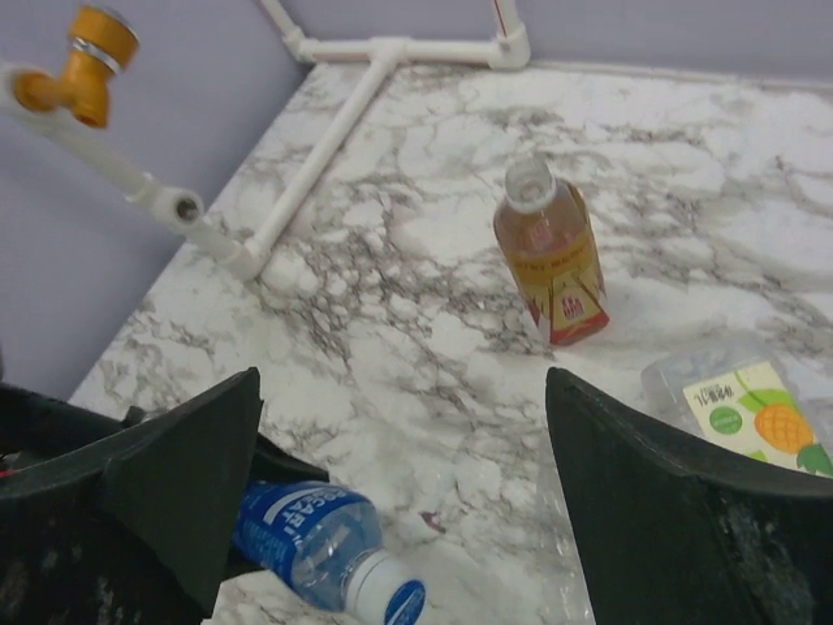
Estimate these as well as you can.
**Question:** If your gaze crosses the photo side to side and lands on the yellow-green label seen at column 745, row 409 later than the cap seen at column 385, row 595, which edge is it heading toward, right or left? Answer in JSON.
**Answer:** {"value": "right"}

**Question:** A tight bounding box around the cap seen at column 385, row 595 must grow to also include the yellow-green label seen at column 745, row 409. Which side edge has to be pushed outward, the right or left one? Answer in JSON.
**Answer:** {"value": "right"}

